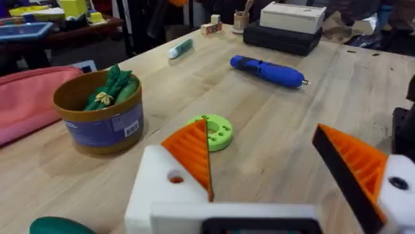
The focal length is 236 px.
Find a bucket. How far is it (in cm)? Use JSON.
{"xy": [101, 111], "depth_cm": 33.8}
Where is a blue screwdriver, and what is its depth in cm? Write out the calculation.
Position in the image: (266, 70)
Edges: (229, 60), (305, 81)
Size in the image = sqrt((305 - 229)**2 + (81 - 60)**2) = 79 px
True size ~ 21.2 cm
Distance = focal length * true size / size in the image = 236 * 21.2 / 79 = 63.3 cm
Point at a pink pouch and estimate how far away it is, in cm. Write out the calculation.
Position in the image: (26, 97)
Edges: (35, 70), (44, 125)
Size in the image = sqrt((44 - 35)**2 + (125 - 70)**2) = 56 px
True size ~ 11.0 cm
Distance = focal length * true size / size in the image = 236 * 11.0 / 56 = 46.4 cm
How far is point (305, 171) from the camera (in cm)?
37.3
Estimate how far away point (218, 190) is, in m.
0.344
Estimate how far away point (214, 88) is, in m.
0.590
